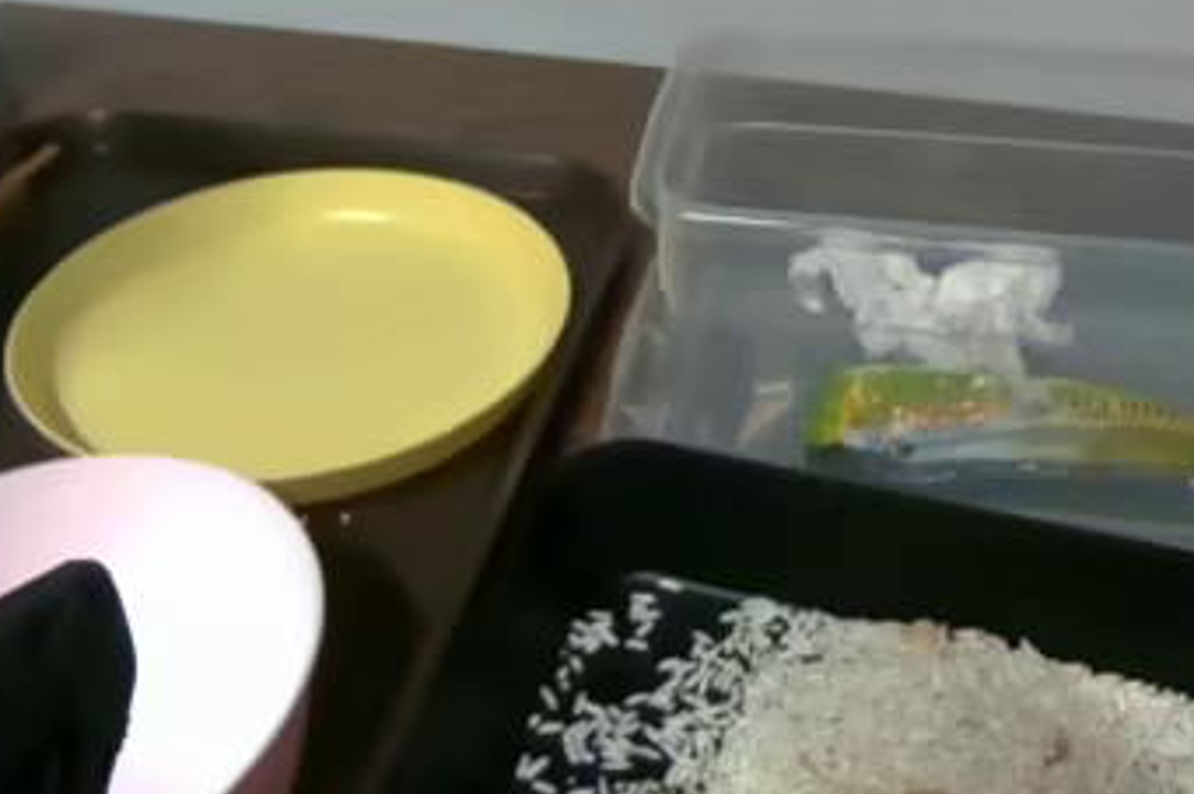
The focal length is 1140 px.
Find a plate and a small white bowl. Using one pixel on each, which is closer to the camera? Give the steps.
Plate: pixel (299, 330), depth ≈ 40.2 cm
Small white bowl: pixel (197, 543), depth ≈ 27.0 cm
Comparison: 27.0 < 40.2
Closer to the camera: small white bowl
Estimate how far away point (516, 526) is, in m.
0.292
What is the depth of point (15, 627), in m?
0.082
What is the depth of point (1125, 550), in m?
0.276
